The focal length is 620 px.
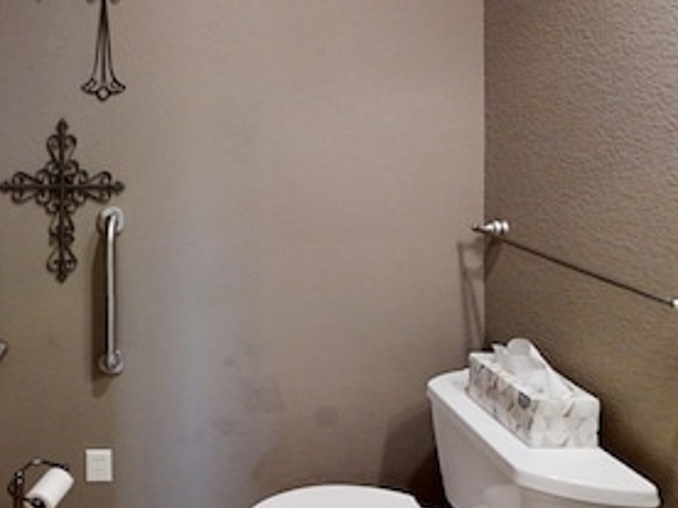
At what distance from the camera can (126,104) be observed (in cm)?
181

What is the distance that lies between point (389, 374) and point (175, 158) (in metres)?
0.95

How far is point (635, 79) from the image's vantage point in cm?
149

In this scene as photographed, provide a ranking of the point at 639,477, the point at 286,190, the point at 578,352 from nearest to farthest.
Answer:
the point at 639,477, the point at 578,352, the point at 286,190

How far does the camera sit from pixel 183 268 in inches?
74.2

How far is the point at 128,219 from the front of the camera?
5.99 feet

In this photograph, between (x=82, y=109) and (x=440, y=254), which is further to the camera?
(x=440, y=254)

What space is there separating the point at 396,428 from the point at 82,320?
3.42ft

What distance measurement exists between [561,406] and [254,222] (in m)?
0.94

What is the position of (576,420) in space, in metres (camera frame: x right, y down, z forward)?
(0.45, 0.34, 1.45)

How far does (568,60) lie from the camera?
1.69m

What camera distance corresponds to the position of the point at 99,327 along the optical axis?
1833 millimetres

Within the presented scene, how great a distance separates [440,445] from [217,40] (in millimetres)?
1305

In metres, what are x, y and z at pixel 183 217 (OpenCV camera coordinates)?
(-0.49, -0.11, 1.87)

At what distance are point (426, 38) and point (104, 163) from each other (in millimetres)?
1057

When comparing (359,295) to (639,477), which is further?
(359,295)

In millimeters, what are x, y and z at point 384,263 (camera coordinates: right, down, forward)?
(114, 29, 2048)

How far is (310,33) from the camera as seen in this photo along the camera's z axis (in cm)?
196

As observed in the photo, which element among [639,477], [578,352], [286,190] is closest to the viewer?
[639,477]

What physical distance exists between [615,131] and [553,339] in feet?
1.72

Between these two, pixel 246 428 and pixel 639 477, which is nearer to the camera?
pixel 639 477

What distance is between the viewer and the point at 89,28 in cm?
176

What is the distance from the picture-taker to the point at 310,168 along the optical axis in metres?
1.97
